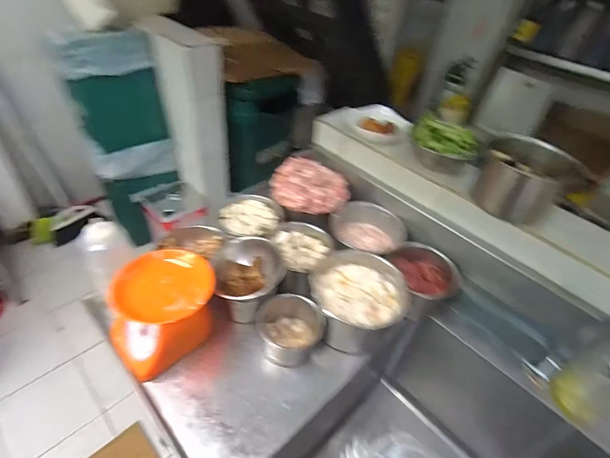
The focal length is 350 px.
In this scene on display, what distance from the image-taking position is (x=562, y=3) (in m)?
1.556

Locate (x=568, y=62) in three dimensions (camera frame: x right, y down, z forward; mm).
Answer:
(1244, -787, 1644)

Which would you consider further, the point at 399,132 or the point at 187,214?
the point at 187,214

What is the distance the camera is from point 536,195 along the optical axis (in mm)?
683

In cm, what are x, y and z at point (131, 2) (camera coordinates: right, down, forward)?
(-63.3, -82.4, 126.9)

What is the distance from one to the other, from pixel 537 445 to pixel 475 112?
74.79 inches

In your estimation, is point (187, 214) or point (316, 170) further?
point (187, 214)

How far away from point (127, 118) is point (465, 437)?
1677 millimetres

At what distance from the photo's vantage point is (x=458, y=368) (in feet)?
2.854

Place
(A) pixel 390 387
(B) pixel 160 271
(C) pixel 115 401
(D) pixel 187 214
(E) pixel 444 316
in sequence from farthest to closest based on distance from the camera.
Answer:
(D) pixel 187 214 > (C) pixel 115 401 > (A) pixel 390 387 > (E) pixel 444 316 > (B) pixel 160 271

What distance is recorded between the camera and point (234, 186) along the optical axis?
6.014ft

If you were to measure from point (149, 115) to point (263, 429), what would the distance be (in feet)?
4.693

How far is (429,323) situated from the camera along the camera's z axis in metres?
0.876

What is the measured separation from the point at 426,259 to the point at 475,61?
5.859ft

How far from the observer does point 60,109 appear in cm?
164.2

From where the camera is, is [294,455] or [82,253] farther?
[82,253]

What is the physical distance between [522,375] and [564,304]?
0.182 m

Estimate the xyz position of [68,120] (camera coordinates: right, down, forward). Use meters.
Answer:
(-1.146, -0.527, 1.685)

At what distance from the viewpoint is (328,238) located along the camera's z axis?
837 mm

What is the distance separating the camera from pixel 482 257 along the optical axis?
838 mm

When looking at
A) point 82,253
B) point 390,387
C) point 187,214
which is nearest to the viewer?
point 390,387

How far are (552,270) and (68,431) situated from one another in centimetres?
162.9

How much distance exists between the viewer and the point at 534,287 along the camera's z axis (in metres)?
0.743
